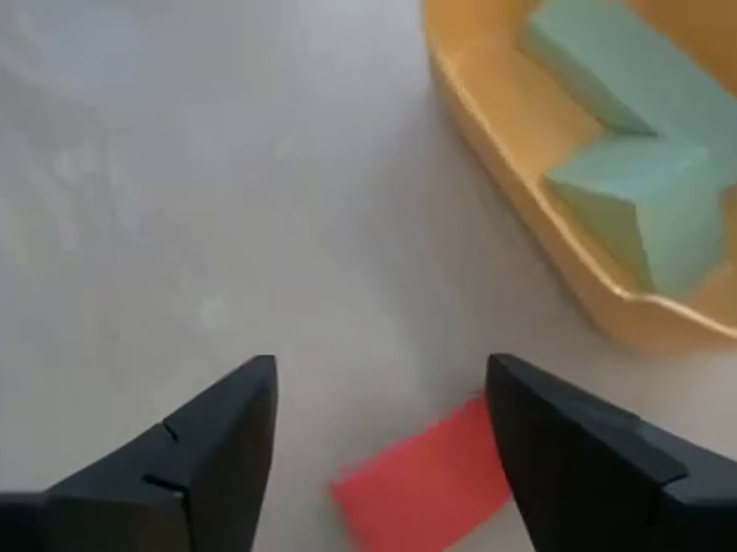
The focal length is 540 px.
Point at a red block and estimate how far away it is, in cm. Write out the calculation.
Pixel: (421, 483)
Endpoints: (401, 440), (461, 540)
Apparent span = sqrt((461 - 401)**2 + (540 - 440)**2) = 117 px
Physical span ~ 3.0 cm
Depth = focal length * physical span / apparent span = 540 * 3.0 / 117 = 13.8 cm
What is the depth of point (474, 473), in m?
0.149
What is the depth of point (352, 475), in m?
0.145
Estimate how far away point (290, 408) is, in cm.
17.3
